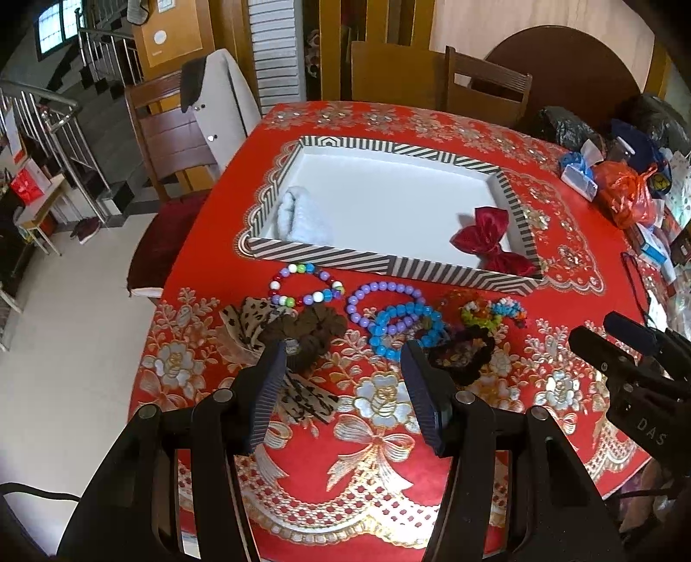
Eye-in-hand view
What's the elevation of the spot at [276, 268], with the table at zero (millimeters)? It's 0mm up.
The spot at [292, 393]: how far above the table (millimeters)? It's 16mm up.
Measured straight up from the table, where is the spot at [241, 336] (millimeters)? It's 24mm up.
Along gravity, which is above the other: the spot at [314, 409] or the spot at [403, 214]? The spot at [314, 409] is higher.
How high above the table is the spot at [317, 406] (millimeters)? Its height is 23mm.
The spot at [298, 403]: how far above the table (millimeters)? Its height is 16mm.
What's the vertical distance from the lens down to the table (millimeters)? It's 232mm up.
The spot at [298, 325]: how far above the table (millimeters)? It's 18mm up.
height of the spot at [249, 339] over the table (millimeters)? Its height is 26mm.
